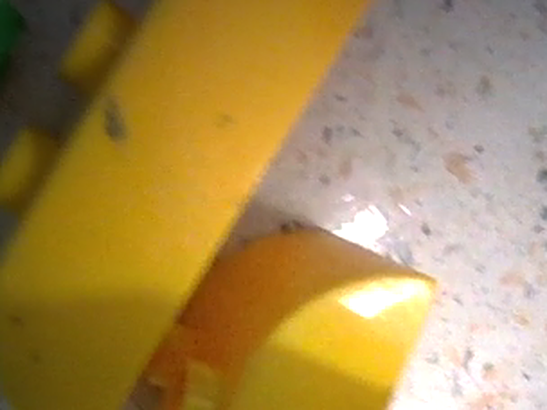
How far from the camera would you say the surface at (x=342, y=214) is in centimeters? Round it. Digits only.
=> 11
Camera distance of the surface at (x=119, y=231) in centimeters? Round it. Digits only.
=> 7
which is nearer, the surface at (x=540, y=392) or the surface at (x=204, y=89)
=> surface at (x=204, y=89)
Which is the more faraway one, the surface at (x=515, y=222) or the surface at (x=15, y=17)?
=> surface at (x=515, y=222)
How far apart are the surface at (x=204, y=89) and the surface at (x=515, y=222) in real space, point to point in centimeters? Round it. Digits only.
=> 7
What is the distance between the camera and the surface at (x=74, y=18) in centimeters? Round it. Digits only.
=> 10
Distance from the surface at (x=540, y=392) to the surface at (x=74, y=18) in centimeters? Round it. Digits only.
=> 10
